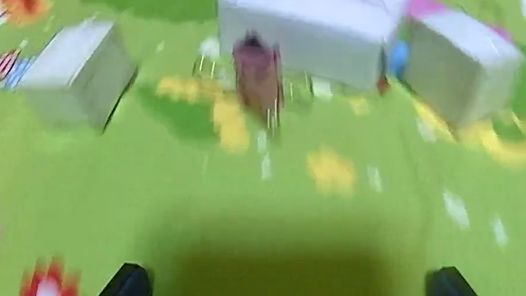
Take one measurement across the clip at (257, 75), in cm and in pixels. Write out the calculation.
Real span ≈ 3.0 cm
Edge pixels: (238, 100), (278, 48)
Span in the image = sqrt((278 - 238)^2 + (100 - 48)^2) = 66 px
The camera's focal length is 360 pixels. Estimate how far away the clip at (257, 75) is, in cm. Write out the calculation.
Distance = focal length * real span / span in the image = 360 * 3.0 / 66 = 16.4 cm
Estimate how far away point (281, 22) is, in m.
0.159
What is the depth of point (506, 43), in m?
0.136
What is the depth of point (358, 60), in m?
0.160
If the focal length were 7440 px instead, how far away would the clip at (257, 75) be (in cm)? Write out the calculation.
Distance = focal length * real span / span in the image = 7440 * 3.0 / 66 = 338.2 cm
